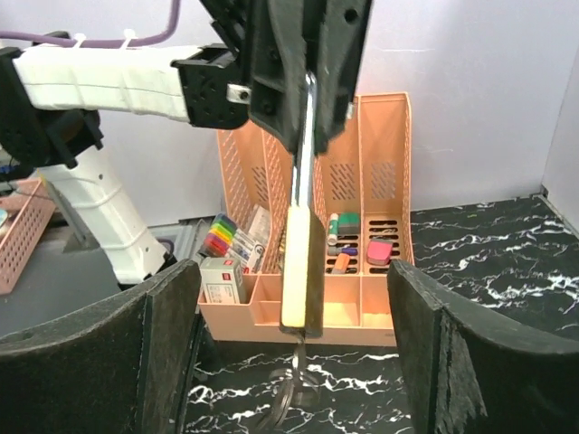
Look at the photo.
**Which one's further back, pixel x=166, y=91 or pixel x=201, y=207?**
pixel x=201, y=207

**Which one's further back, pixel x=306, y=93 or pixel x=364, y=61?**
pixel x=364, y=61

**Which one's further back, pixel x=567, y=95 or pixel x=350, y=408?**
pixel x=567, y=95

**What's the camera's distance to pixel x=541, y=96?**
29 inches

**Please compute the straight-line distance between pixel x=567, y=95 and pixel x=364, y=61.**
16 inches

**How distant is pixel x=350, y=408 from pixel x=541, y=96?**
27 inches

